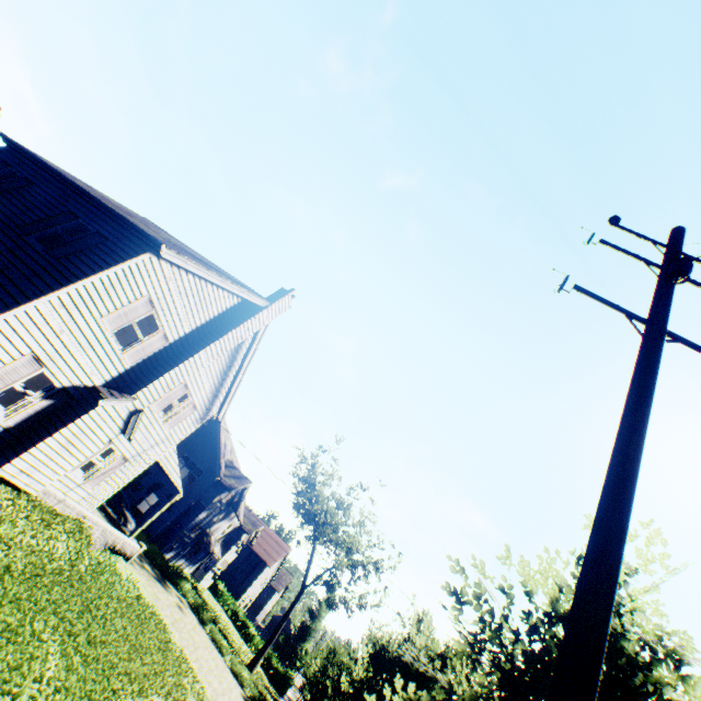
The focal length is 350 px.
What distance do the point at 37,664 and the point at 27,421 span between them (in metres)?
6.42

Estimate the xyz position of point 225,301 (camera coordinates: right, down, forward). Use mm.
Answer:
(-5356, -2082, 14969)

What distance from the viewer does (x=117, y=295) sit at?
36.0ft

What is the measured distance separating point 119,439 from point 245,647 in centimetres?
3890

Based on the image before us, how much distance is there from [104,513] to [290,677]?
35.4 meters

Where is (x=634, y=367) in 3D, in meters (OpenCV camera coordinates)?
(3.10, 0.19, 3.83)

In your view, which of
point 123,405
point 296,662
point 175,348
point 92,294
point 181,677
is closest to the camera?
point 92,294

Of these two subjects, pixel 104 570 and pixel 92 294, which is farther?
pixel 104 570

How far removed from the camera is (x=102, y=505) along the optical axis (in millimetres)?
21031

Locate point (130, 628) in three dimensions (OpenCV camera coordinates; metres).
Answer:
(-8.81, 11.13, 14.05)

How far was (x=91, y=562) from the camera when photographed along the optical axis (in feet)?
47.4

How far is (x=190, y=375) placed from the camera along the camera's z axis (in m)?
14.8

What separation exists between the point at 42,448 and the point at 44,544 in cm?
353

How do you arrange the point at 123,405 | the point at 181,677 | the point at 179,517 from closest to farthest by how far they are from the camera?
1. the point at 123,405
2. the point at 181,677
3. the point at 179,517

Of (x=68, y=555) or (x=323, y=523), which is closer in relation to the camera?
(x=68, y=555)

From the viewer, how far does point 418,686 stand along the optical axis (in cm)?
962

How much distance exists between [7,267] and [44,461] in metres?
6.12

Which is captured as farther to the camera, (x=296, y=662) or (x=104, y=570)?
(x=296, y=662)

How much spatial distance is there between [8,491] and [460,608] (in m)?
13.6

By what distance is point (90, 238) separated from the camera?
11.2 m

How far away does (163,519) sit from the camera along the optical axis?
28.5m

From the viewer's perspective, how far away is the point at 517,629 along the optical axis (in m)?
4.27

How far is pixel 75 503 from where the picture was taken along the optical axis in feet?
46.1
